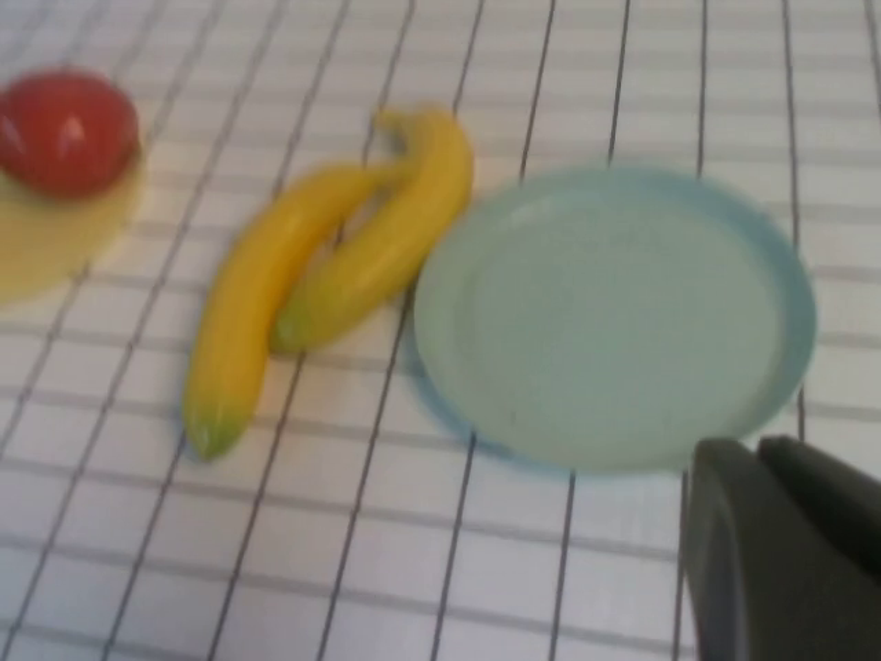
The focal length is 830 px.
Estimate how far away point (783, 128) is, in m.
0.47
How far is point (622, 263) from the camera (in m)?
0.42
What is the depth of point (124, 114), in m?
0.48
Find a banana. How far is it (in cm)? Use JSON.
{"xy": [377, 262], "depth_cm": 41.3}
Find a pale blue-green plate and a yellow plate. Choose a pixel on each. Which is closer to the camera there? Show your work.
Pale blue-green plate: pixel (616, 317), depth ≈ 40.9 cm
Yellow plate: pixel (50, 237), depth ≈ 48.5 cm
Comparison: 40.9 < 48.5
Closer: pale blue-green plate
